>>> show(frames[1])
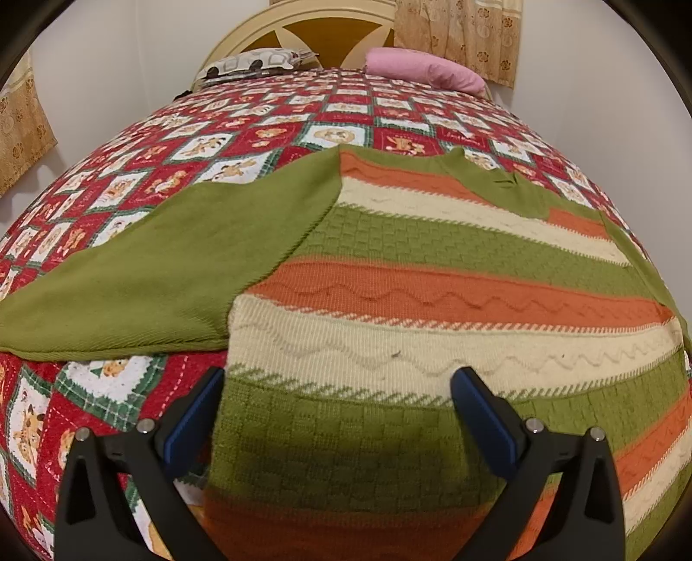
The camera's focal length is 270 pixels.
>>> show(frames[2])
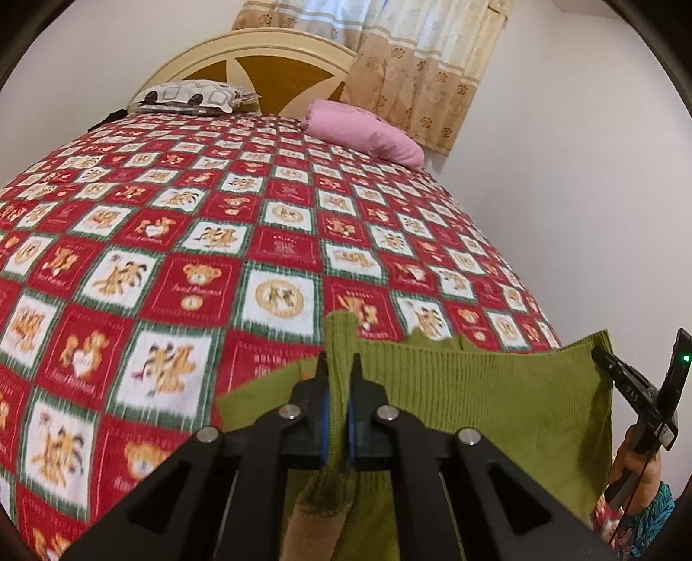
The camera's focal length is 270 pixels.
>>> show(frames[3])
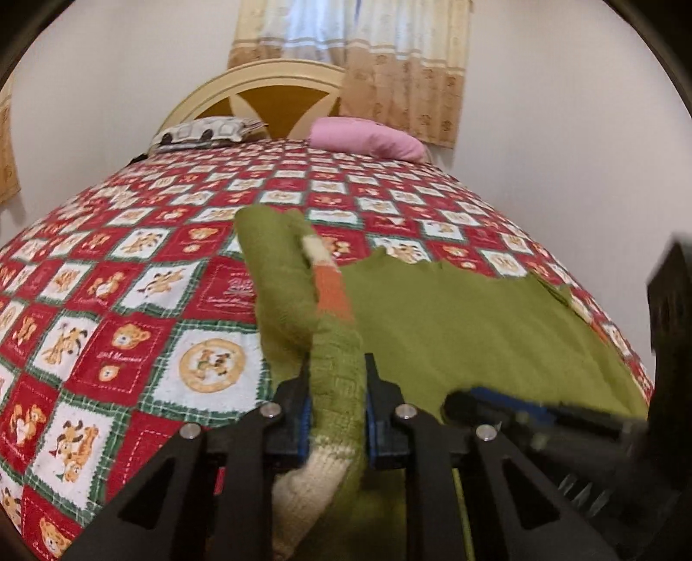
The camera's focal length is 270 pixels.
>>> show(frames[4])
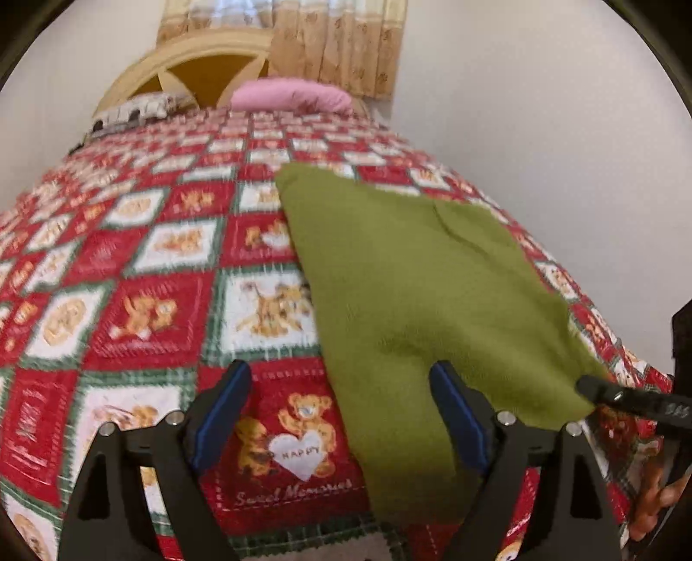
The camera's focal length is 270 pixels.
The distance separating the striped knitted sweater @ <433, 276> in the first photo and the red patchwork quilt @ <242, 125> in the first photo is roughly 39cm.
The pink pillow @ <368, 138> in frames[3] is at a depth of 99cm.
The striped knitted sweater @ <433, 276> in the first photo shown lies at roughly 13cm from the camera.
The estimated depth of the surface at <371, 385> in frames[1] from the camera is 9cm.
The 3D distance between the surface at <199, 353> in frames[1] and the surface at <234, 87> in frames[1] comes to 110cm.
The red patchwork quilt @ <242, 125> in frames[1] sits 34cm from the camera.
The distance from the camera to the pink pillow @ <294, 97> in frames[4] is 86cm.
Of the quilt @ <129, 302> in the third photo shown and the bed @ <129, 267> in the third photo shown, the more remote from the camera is the bed.
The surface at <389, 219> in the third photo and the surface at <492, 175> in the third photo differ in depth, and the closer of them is the surface at <389, 219> in the third photo.
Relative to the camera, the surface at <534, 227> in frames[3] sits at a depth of 131cm.
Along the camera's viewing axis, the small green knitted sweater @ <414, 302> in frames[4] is 15cm out.
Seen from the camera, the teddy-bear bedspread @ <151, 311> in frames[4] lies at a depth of 15cm.
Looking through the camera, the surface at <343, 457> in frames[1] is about 8cm away.
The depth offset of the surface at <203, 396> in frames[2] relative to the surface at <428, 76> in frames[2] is -89cm.
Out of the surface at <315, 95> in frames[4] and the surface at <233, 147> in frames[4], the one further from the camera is the surface at <315, 95> in frames[4].
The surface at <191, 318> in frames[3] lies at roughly 20cm from the camera.
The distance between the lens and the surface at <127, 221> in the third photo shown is 34cm.
